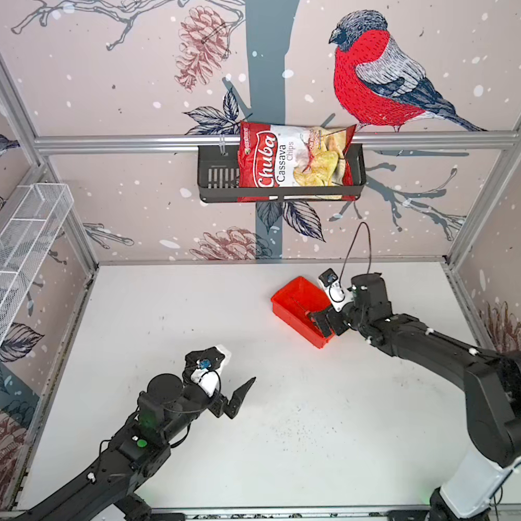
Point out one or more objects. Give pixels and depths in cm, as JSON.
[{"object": "red cassava chips bag", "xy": [272, 155], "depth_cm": 89.0}]
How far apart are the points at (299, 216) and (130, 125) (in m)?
0.53
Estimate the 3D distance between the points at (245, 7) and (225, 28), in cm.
5.5
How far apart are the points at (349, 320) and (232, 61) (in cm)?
62.6
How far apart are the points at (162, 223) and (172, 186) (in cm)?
14.2
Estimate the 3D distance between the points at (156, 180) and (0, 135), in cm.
36.6
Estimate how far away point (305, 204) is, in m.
1.13
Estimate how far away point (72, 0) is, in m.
0.74
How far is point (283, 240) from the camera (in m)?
1.23
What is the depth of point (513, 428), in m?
0.48
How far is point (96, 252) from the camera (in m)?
1.24
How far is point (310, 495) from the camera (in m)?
0.83
